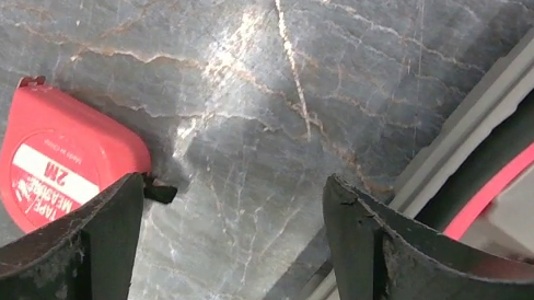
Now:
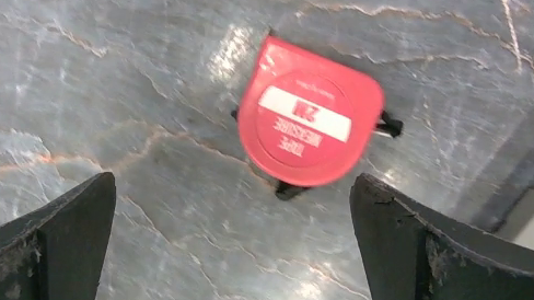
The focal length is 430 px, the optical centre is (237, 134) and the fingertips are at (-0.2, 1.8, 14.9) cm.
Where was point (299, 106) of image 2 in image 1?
[49, 168]
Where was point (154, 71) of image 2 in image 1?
out of view
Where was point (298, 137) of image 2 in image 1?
[50, 201]
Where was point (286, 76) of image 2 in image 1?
[36, 133]
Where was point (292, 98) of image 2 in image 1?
[43, 159]
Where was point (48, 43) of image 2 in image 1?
out of view
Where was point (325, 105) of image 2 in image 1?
[73, 169]
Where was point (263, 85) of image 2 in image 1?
[16, 142]
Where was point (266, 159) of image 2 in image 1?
[24, 221]
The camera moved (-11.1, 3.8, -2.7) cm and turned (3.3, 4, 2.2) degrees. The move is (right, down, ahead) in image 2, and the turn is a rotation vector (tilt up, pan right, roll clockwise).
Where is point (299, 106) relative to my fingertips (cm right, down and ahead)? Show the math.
In image 1: (49, 168)
Lens distortion: small
With the camera's turn undone = (49, 168) rotated by (-3.3, -4, -2.2) degrees = (13, 203)
Disparity in x = 13 − 299 = -286 px
Pixels from centre = 13 − 237 = -224 px
Depth = (focal length × move right − pixels from centre × move ahead) ÷ disparity = (430 × (-11.1) − (-224) × (-2.7)) ÷ (-286) = (-4773 − 604.8) ÷ (-286) = -5377.8 ÷ (-286) = 18.8 cm
Right of the camera = (x − centre x) × depth ÷ focal length = (299 − 237) × 18.8 ÷ 430 = 2.7 cm
Down from the camera = (y − centre y) × depth ÷ focal length = (106 − 134) × 18.8 ÷ 430 = -1.2 cm
Offset = (right, down, depth) − fingertips = (2.7, -1.2, 18.8) − (-0.2, 1.8, 14.9) = (2.9, -3.0, 3.9) cm
Between the fingers? no
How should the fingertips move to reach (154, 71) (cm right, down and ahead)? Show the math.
In image 1: out of view, so can't triangulate
Depth by eye ≈ 21.7 cm
Right of the camera = (x − centre x) × depth ÷ focal length = (154 − 237) × 21.7 ÷ 430 = -4.2 cm
Down from the camera = (y − centre y) × depth ÷ focal length = (71 − 134) × 21.7 ÷ 430 = -3.2 cm
Offset = (right, down, depth) − fingertips = (-4.2, -3.2, 21.7) − (-0.2, 1.8, 14.9) = (-4.0, -5.0, 6.8) cm
Between the fingers? no
